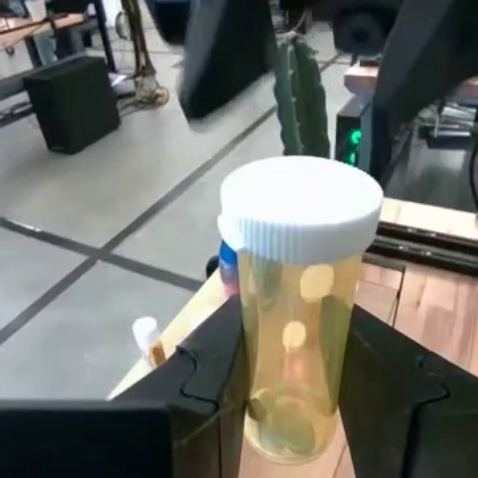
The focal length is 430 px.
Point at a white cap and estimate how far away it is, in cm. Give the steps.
Pixel: (302, 201)
Endpoints: (220, 199), (377, 220)
Size in pixels = sqrt((377 - 220)^2 + (220 - 199)^2) = 158 px
Physical size ≈ 2.7 cm
Distance = focal length * physical size / size in pixels = 430 * 2.7 / 158 = 7.3 cm
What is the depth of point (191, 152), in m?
3.027
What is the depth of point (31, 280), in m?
2.021
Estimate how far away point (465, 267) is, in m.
0.672
